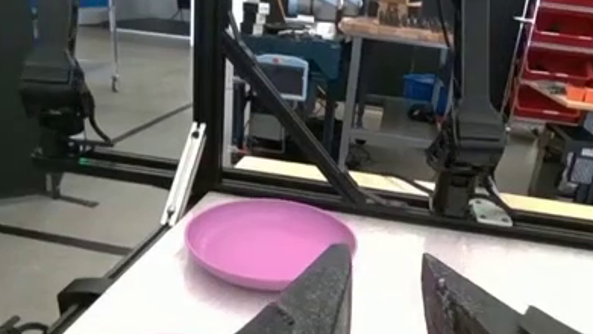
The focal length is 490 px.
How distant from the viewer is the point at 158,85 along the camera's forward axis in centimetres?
457.8

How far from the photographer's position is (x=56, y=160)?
29.94 inches

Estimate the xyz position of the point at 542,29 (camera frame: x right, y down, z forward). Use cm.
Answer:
(189.6, -105.9, 366.7)

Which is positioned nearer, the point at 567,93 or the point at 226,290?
the point at 226,290

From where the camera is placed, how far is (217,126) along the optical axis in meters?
0.695

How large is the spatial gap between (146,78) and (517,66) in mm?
3335

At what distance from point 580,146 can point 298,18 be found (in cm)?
167.6

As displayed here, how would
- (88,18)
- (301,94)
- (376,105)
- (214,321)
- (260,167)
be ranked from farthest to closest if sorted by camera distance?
(88,18)
(376,105)
(301,94)
(260,167)
(214,321)

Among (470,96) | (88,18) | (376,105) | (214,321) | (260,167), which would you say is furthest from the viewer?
(88,18)

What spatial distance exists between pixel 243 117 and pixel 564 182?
184.5cm

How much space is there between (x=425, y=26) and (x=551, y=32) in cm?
152.4

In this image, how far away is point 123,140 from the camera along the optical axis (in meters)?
3.241

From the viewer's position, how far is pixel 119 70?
4.894 meters

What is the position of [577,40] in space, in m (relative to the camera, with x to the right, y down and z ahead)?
(2.107, -0.951, 3.545)

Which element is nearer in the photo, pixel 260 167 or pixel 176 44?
pixel 260 167

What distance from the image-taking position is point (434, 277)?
0.295 ft

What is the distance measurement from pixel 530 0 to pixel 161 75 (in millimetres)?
3392

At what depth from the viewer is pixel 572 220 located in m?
0.686

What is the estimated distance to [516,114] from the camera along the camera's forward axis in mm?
3938

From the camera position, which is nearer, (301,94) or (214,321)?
(214,321)

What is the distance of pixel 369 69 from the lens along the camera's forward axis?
9.324 ft

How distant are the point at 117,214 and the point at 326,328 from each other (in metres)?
2.479

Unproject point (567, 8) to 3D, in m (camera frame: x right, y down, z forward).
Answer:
(2.032, -1.186, 3.541)
